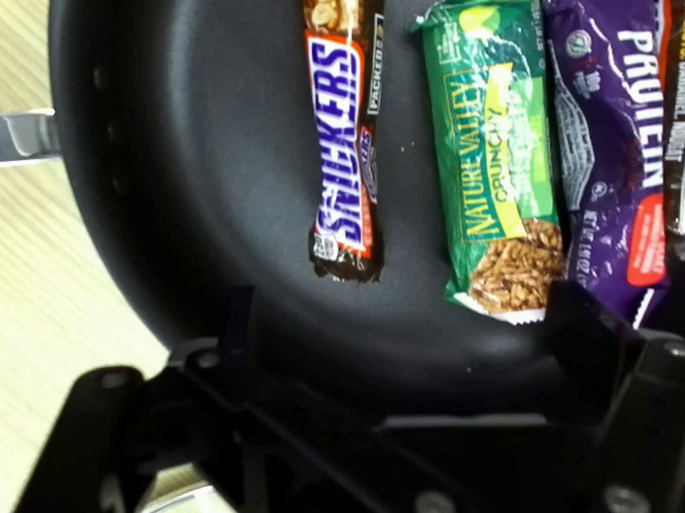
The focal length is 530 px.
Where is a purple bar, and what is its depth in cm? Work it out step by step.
Position in the image: (612, 132)
Endpoints: (560, 156), (663, 156)
Size in the image = 663 - 560 = 103 px
True size ≈ 3.7 cm
Depth = focal length × true size / size in the image = 530 × 3.7 / 103 = 19.0 cm
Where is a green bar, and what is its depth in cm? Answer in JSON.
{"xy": [491, 154], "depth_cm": 20.4}
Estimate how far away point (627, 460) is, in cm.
7.6
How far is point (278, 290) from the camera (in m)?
0.246
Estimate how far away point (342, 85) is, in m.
0.195
